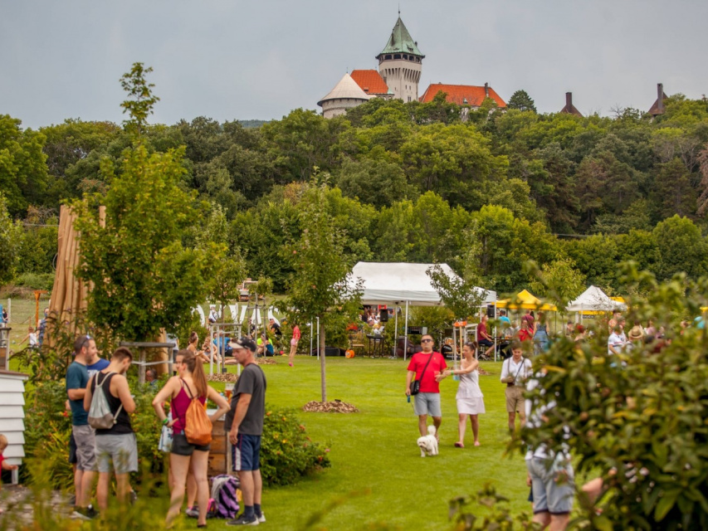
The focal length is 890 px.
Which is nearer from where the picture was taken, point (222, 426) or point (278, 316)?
point (222, 426)

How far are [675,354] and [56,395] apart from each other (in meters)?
8.16

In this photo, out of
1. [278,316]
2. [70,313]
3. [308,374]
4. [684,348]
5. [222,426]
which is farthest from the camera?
[278,316]

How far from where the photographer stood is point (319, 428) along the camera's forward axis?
45.7ft

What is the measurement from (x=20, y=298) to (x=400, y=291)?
95.4 ft

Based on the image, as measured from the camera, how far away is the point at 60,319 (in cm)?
1393

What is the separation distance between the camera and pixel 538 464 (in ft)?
21.0

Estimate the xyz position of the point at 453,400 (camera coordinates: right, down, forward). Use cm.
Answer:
(203, 275, 1823)

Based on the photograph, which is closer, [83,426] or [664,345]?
[664,345]

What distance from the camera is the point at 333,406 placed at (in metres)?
15.9

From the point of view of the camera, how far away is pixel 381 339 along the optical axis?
1179 inches

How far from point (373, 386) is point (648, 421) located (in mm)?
16691

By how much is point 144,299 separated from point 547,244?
68.5 meters

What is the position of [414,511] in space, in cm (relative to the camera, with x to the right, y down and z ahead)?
(59, 241, 874)

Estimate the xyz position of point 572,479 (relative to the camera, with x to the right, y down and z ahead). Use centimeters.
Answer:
(115, 113, 468)

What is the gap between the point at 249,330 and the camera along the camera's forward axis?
87.9ft

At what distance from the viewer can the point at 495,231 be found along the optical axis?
7576cm

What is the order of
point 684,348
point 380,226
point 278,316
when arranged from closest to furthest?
point 684,348 → point 278,316 → point 380,226

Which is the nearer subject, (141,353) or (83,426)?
(83,426)

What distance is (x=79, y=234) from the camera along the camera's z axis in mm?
14988

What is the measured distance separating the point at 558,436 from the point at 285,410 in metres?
7.18

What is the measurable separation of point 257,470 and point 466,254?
1948 cm

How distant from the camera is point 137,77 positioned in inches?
666
